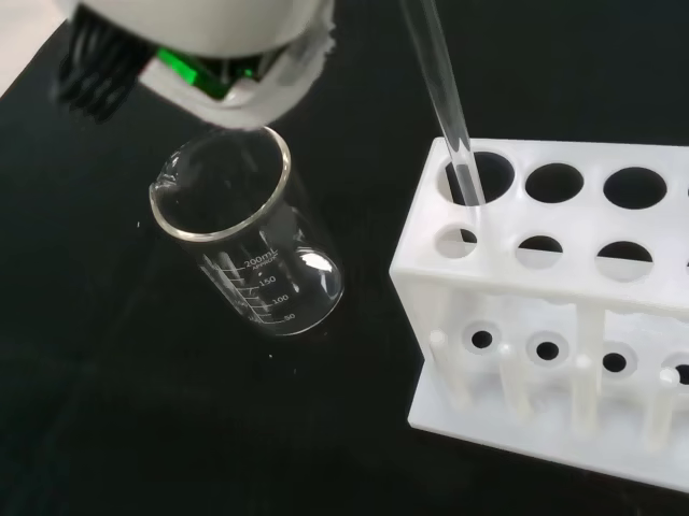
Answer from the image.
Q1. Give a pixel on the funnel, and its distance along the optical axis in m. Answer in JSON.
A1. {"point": null, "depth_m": null}

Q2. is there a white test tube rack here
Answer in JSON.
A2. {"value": true}

